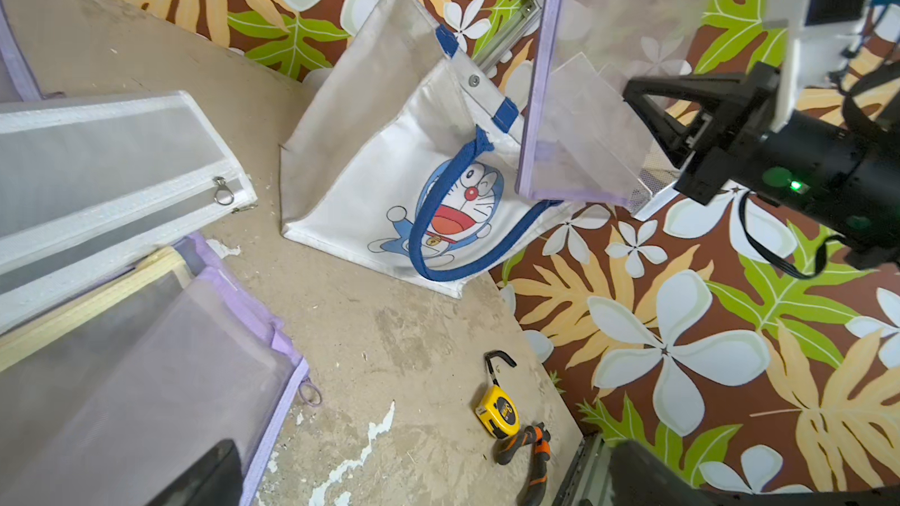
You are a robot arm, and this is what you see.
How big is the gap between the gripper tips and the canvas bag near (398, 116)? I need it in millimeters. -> 297 millimeters
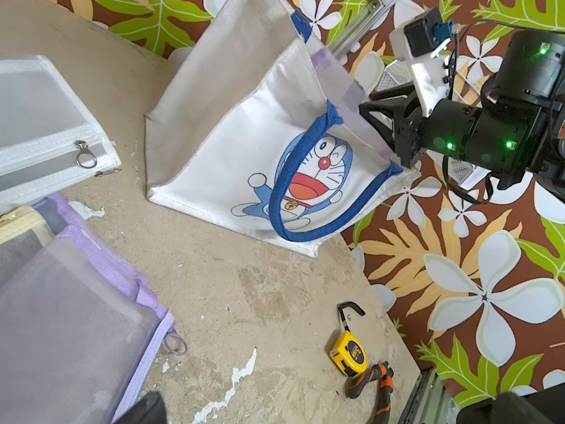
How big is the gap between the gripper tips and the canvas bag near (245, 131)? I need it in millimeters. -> 319 millimeters
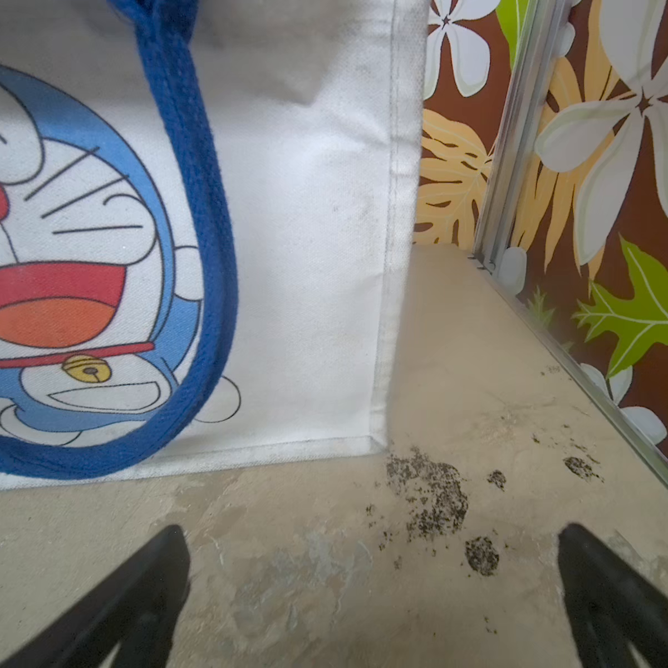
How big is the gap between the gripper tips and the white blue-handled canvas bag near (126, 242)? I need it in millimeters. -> 136 millimeters
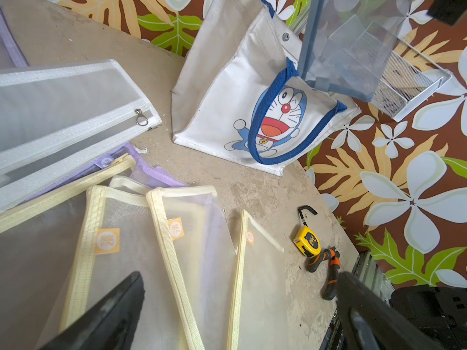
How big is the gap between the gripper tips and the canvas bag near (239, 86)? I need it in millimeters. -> 279 millimeters
